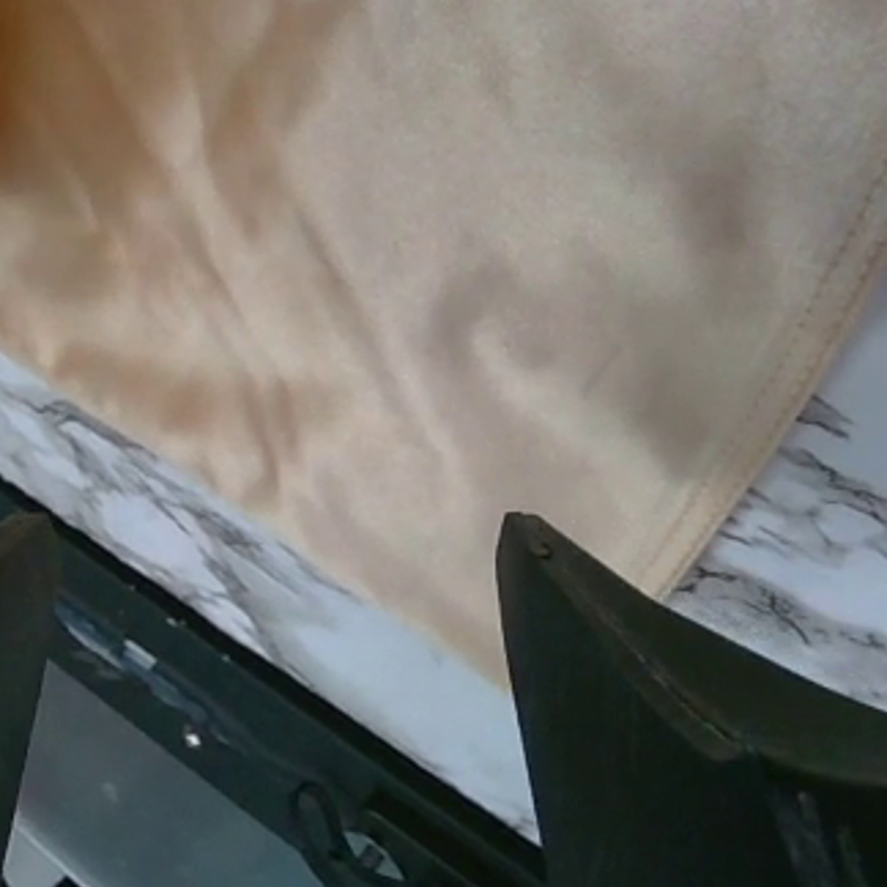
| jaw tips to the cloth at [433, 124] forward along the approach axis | 76 mm |
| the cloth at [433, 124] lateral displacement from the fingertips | right: 27 mm |
